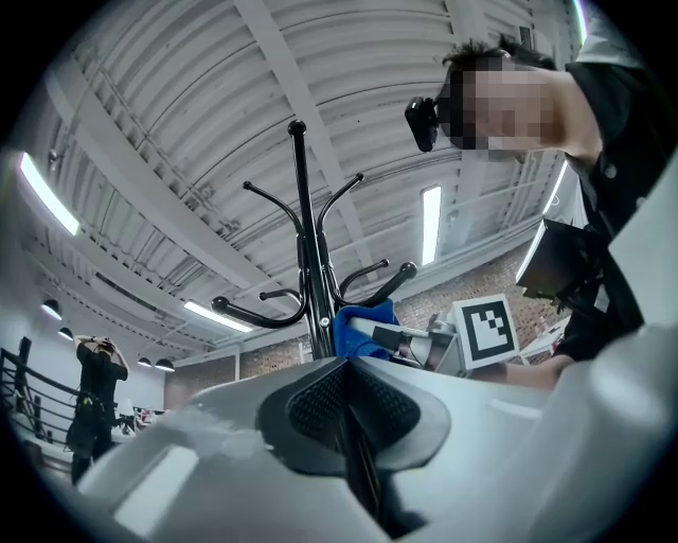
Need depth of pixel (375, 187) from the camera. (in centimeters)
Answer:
about 161.8cm
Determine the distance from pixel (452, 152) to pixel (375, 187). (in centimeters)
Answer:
about 104.6cm
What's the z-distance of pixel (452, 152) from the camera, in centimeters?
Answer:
about 136.0cm
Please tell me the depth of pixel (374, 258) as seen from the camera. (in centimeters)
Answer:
about 248.7cm
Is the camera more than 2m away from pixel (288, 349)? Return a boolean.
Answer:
true
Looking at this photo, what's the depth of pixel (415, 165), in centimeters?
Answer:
about 147.9cm
